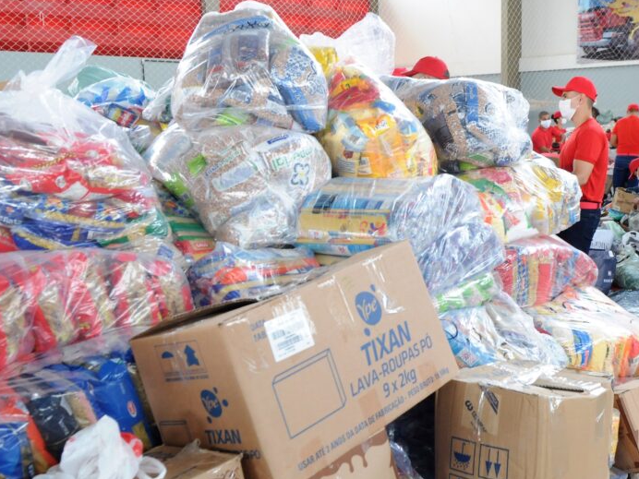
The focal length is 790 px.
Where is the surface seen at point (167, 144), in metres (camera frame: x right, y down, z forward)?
(-0.37, -0.23, 1.99)

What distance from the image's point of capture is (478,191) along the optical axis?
230cm

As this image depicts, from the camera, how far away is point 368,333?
141 cm

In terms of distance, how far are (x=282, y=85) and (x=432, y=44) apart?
10.1m

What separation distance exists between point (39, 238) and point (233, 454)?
66 cm

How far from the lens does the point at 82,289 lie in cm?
151

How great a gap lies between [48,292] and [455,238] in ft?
3.08

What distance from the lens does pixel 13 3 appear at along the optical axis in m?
8.80

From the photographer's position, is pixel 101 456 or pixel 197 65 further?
pixel 197 65

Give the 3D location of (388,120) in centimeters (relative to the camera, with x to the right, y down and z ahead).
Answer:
(18, -31, 206)

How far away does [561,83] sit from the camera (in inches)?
416

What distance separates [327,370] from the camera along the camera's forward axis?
4.36 ft

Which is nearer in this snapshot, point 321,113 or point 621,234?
point 321,113

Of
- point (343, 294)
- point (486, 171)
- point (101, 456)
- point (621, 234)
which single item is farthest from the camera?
point (621, 234)

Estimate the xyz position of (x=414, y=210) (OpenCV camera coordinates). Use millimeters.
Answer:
(219, -66, 1824)

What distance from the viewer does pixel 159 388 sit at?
1362 millimetres

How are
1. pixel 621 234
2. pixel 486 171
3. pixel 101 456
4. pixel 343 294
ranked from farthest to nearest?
pixel 621 234 → pixel 486 171 → pixel 343 294 → pixel 101 456

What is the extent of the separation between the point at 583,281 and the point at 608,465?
1.07m

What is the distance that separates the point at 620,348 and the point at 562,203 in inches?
21.3

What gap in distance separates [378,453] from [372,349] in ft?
0.65

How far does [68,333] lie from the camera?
1.48 metres

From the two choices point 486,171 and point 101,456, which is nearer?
point 101,456

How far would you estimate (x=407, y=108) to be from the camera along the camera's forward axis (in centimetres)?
232
